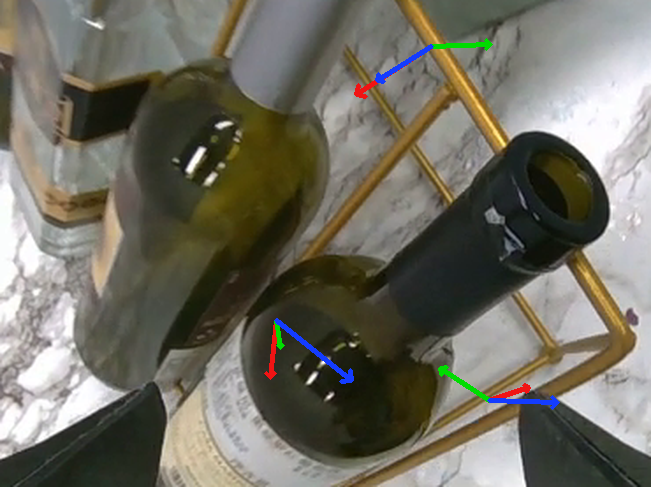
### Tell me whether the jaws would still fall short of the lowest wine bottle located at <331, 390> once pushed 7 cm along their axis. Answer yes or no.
No.

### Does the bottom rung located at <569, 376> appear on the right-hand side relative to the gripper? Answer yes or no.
Yes.

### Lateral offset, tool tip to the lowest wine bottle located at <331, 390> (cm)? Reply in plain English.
The lateral move that lines the hand up with the lowest wine bottle located at <331, 390> is 0.5 cm left.

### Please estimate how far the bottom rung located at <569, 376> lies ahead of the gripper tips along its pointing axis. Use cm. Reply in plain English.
Counting only the direction the gripper points, the bottom rung located at <569, 376> is ahead of the jaw tips by 3.0 cm.

